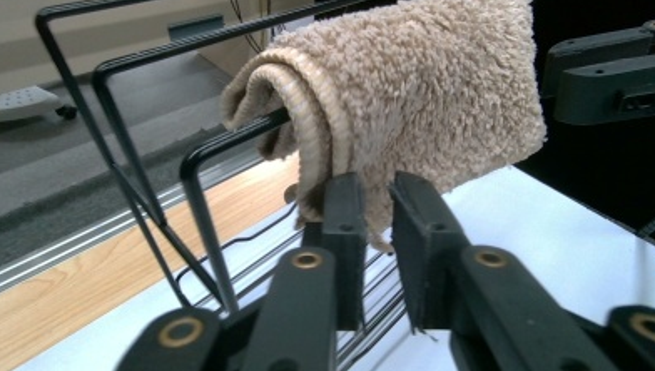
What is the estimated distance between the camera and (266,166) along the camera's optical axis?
493 mm

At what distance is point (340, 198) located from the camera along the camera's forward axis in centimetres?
9.0

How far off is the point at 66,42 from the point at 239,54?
0.701 metres

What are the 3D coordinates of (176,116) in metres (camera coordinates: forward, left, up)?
(1.559, 0.643, 0.296)

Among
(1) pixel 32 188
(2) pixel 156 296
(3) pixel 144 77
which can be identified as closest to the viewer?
(2) pixel 156 296

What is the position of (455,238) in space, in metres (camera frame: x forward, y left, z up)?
(0.074, -0.026, -0.011)

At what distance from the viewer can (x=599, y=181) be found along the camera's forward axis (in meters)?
1.152

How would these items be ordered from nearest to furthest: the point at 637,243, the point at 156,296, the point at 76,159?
the point at 156,296
the point at 637,243
the point at 76,159

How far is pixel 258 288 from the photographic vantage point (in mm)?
347

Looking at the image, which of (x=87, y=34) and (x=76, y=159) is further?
(x=76, y=159)

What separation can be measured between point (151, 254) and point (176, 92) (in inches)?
58.37

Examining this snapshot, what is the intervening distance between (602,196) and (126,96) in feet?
6.306

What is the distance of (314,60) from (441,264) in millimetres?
60

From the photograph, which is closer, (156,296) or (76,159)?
(156,296)

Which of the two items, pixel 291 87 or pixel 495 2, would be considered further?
pixel 495 2

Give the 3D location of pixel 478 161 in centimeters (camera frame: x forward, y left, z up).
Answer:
(14.6, -6.2, 1.0)

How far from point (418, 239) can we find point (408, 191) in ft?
0.059

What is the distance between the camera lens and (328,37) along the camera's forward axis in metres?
0.100

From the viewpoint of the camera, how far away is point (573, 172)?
3.954 ft

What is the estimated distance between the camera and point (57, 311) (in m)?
0.338

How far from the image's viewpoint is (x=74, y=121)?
148.5 centimetres

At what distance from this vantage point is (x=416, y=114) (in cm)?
11.9

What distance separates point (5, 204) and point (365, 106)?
4.840ft
